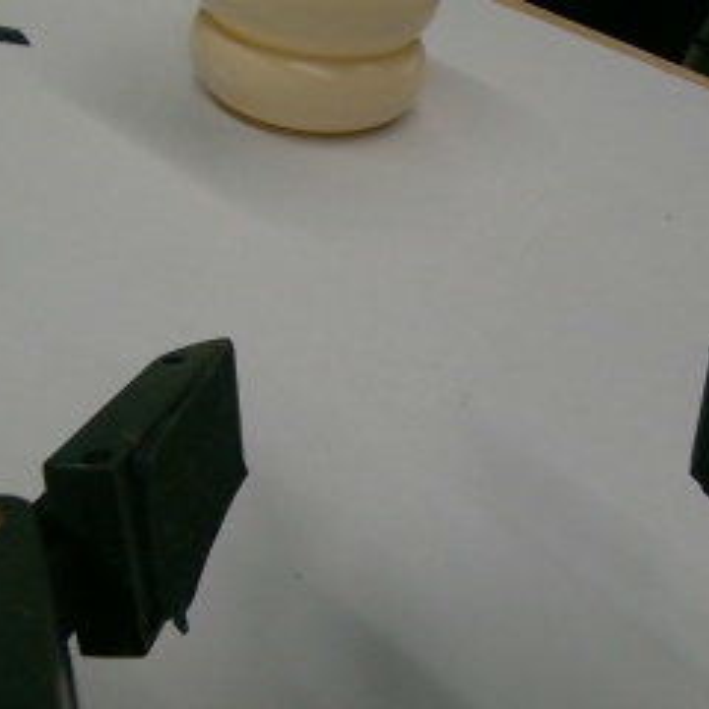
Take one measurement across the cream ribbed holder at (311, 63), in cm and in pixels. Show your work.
Actual size ≈ 9.4 cm
Edge pixels: (196, 66), (423, 66)
Apparent size = 423 - 196 = 227 px
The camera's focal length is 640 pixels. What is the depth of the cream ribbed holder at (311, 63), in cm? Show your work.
Depth = focal length * actual size / apparent size = 640 * 9.4 / 227 = 26.5 cm
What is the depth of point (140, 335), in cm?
18.1
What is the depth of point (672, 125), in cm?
34.6
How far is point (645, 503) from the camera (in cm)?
17.2
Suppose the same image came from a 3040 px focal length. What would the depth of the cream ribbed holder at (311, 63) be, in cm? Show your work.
Depth = focal length * actual size / apparent size = 3040 * 9.4 / 227 = 125.9 cm
